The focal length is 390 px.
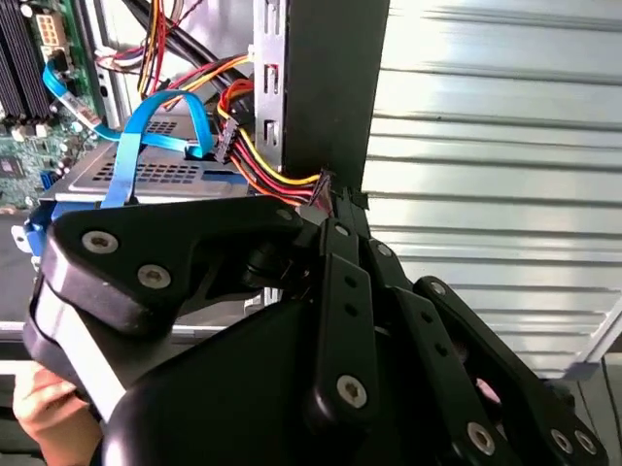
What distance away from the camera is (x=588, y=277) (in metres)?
0.46

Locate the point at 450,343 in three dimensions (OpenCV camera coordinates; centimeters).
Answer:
(3.3, 2.7, 9.1)

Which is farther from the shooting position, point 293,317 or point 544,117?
point 544,117

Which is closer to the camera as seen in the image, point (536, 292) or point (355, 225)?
point (355, 225)

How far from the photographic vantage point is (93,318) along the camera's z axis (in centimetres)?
7.1

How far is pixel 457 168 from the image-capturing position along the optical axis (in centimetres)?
37.1

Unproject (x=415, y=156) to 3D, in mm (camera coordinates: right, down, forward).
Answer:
(100, -70, 363)

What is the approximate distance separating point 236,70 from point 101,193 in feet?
0.38

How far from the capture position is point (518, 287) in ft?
1.52

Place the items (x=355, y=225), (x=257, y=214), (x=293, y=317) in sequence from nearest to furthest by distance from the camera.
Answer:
(x=293, y=317) < (x=257, y=214) < (x=355, y=225)

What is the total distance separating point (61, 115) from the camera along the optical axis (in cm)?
31.0

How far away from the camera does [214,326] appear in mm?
238

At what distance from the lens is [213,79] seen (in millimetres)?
246

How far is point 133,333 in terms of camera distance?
71 millimetres

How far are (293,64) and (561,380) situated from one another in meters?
0.64

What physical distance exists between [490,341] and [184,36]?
245 millimetres

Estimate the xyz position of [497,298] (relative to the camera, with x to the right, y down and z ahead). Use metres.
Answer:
(0.232, 0.083, 0.472)

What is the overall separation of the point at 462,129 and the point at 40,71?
0.35m

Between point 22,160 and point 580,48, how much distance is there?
478 millimetres

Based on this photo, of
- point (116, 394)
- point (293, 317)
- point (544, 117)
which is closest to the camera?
point (116, 394)

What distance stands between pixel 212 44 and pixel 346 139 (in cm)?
18.8

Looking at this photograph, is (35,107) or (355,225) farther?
(35,107)

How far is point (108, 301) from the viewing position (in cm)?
6.8
